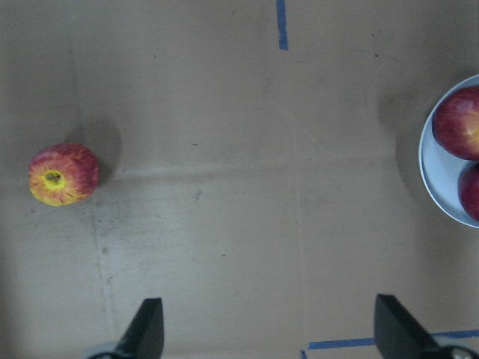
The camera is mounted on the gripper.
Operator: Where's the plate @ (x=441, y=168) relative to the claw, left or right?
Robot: Right
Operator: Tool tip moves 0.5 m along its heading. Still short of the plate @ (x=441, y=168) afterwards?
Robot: No
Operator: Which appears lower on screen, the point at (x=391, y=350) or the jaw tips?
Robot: The point at (x=391, y=350)
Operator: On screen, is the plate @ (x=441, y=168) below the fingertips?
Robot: No
